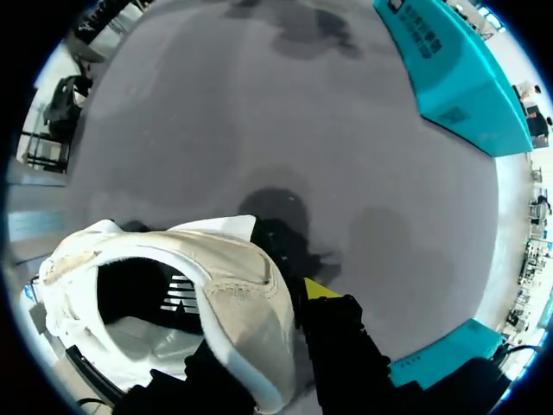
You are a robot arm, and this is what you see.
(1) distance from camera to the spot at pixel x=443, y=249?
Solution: The camera is 19.4 centimetres from the spot at pixel x=443, y=249.
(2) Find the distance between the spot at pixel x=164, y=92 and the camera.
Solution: Looks like 15.5 centimetres.
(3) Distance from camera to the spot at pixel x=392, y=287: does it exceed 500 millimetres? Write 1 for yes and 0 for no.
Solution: 0
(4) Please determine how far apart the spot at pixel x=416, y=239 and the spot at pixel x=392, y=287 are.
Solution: roughly 6.8 centimetres
